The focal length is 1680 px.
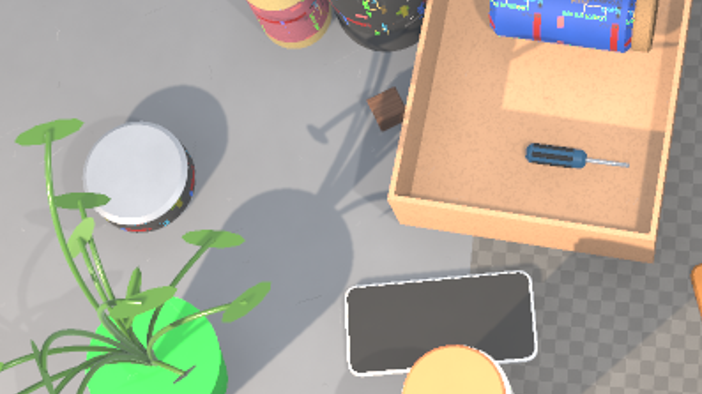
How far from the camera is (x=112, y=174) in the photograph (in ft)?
4.384

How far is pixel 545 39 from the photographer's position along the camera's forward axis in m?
1.306

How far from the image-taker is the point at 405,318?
4.250 ft

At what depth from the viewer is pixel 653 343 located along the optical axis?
1268mm

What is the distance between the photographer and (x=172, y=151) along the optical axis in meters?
1.333

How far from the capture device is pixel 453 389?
114.7cm
